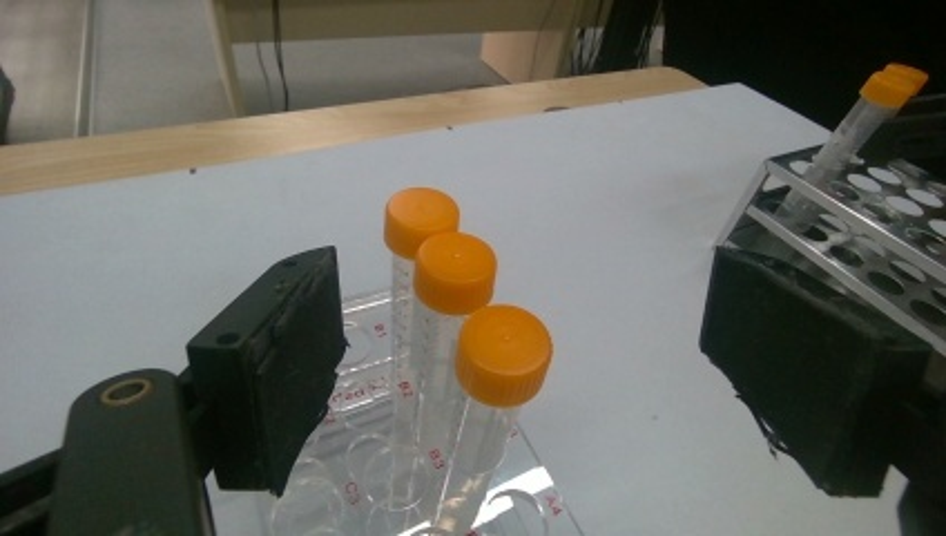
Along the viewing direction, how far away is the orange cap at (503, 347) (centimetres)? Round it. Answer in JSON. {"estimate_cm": 10}
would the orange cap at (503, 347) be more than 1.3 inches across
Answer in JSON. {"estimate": false}
